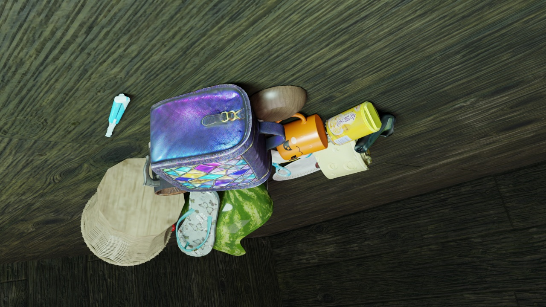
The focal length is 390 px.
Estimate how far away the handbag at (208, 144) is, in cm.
69.8
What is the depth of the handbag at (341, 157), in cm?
97.0
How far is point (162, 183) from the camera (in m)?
0.772
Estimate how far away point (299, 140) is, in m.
0.801
